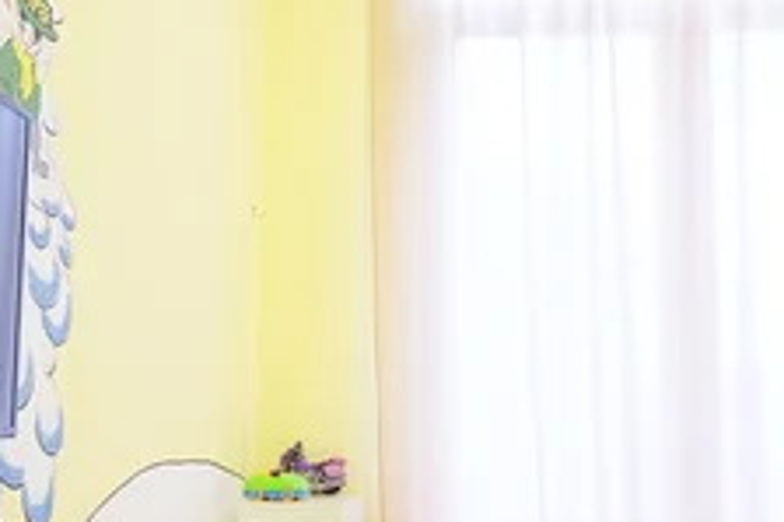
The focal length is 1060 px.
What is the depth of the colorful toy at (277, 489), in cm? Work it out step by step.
Edges: (243, 488), (311, 489)
Real size ~ 20.0 cm
Size in the image = sqrt((311 - 243)**2 + (489 - 488)**2) = 68 px
Depth = focal length * real size / size in the image = 1060 * 20.0 / 68 = 311.8 cm
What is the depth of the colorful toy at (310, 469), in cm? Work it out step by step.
Edges: (279, 457), (346, 483)
Real size ~ 22.3 cm
Size in the image = sqrt((346 - 279)**2 + (483 - 457)**2) = 72 px
Depth = focal length * real size / size in the image = 1060 * 22.3 / 72 = 328.3 cm
